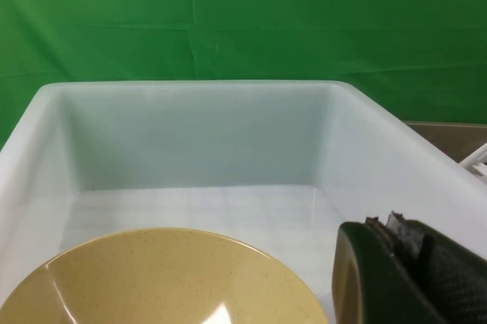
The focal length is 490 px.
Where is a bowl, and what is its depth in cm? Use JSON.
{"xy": [150, 275], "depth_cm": 41.7}
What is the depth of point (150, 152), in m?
0.671
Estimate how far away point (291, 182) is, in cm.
70.1
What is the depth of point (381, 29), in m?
0.668
